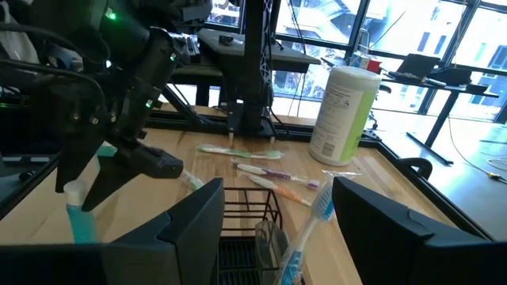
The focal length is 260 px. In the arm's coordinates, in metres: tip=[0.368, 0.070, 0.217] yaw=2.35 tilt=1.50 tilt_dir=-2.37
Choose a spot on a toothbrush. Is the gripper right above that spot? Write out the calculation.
Toothbrush: at (296, 245)
Where the gripper would land: below the picture
Error right in the picture ≈ 0.035 m
Error up in the picture ≈ 0.068 m
Picture right, in the arm's axes = (cos(yaw), sin(yaw)) = (cos(2.35), sin(2.35)) = (-0.703, 0.711)
Picture up, in the arm's axes = (-sin(yaw), cos(yaw)) = (-0.711, -0.703)
Move = error right × picture right + error up × picture up = 0.035 × (-0.703, 0.711) + 0.068 × (-0.711, -0.703) = (-0.073, -0.023) m
Target = tip + move = (0.368, 0.070) + (-0.073, -0.023) = (0.295, 0.047) m
Distance to move = √((-0.073)² + (-0.023)²) = 0.077 m
Lined up (within 0.02 m)? 0.077 ≥ 0.02, so no
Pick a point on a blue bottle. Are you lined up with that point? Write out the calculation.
Blue bottle: at (81, 218)
Where the gripper would land: below the picture
Error right in the picture ≈ -0.198 m
Error up in the picture ≈ 0.142 m
Picture right, in the arm's axes = (cos(yaw), sin(yaw)) = (cos(2.35), sin(2.35)) = (-0.703, 0.711)
Picture up, in the arm's axes = (-sin(yaw), cos(yaw)) = (-0.711, -0.703)
Move = error right × picture right + error up × picture up = -0.198 × (-0.703, 0.711) + 0.142 × (-0.711, -0.703) = (0.038, -0.241) m
Target = tip + move = (0.368, 0.070) + (0.038, -0.241) = (0.406, -0.171) m
Distance to move = √(0.038² + (-0.241)²) = 0.244 m
Lined up (within 0.02 m)? 0.244 ≥ 0.02, so no
